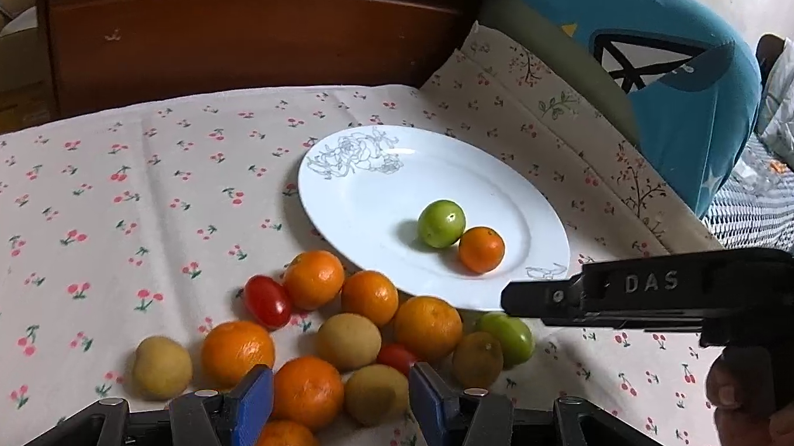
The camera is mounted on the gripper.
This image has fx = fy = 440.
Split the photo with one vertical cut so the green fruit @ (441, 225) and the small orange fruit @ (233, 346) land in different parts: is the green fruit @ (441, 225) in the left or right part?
right
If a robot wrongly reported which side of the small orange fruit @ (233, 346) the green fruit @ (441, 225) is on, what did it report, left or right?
left
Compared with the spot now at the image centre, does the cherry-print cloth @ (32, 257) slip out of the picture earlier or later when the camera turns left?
later
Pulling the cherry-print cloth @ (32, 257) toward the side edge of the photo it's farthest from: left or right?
right
